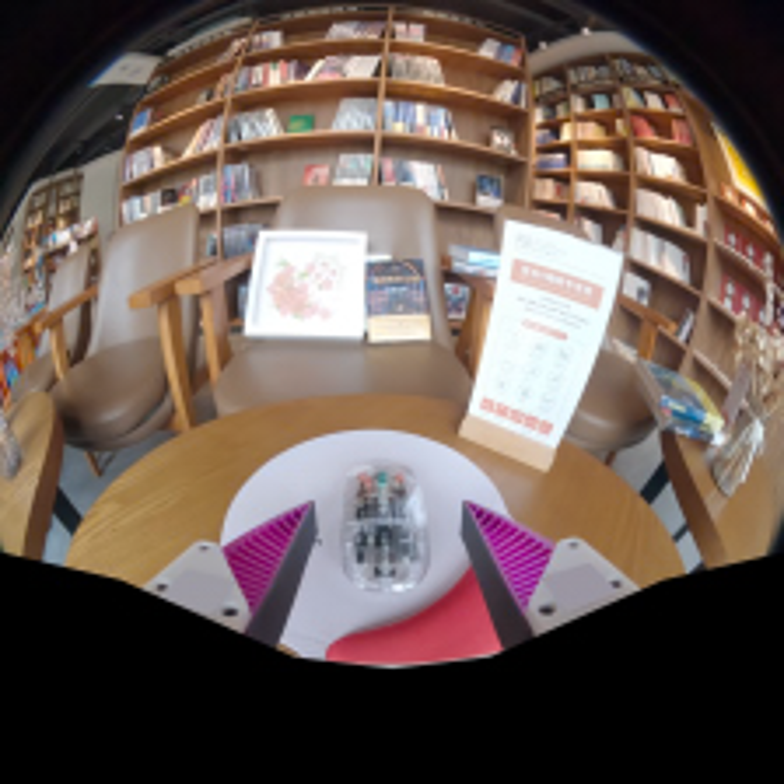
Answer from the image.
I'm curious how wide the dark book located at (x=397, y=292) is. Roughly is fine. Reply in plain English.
I'd say 140 millimeters.
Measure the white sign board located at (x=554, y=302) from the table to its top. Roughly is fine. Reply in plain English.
I'd say 211 millimeters.
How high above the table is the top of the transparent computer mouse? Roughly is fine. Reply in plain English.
Its top is 40 millimeters up.
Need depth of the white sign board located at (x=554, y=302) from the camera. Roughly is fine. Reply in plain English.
Roughly 221 millimeters from the viewpoint.
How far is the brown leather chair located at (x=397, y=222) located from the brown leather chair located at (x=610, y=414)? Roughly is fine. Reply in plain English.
About 739 millimeters, straight-line.
